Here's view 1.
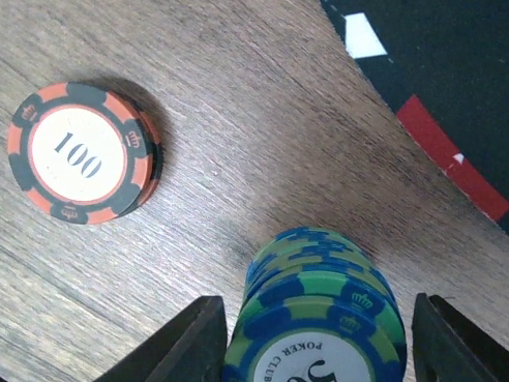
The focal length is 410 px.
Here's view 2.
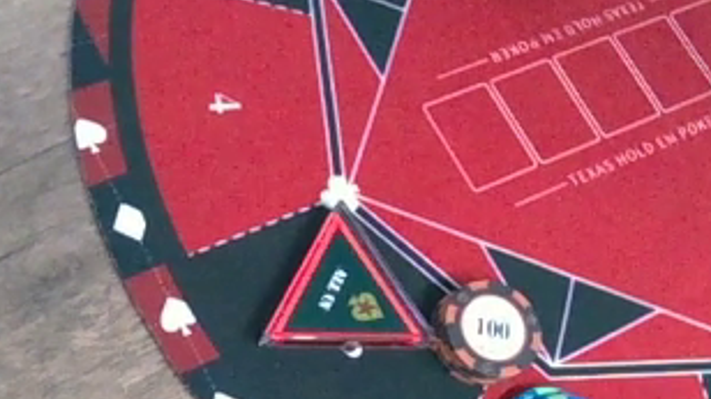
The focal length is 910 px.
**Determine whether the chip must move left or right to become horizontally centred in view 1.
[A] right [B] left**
[A]

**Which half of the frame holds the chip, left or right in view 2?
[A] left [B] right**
[B]

